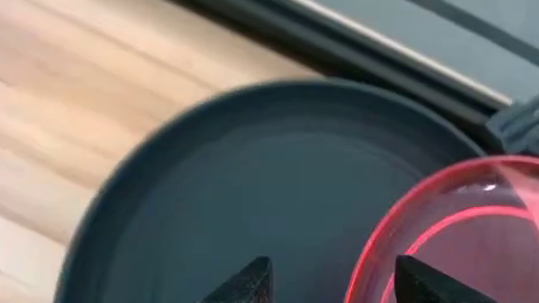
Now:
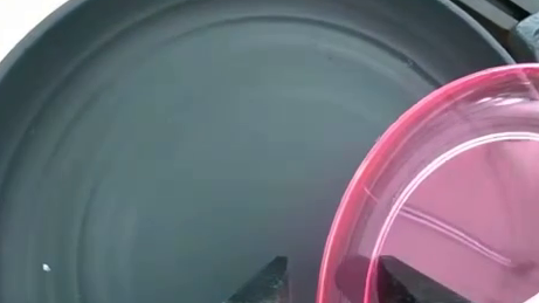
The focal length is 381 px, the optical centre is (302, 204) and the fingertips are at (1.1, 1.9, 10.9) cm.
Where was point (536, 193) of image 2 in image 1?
[512, 257]
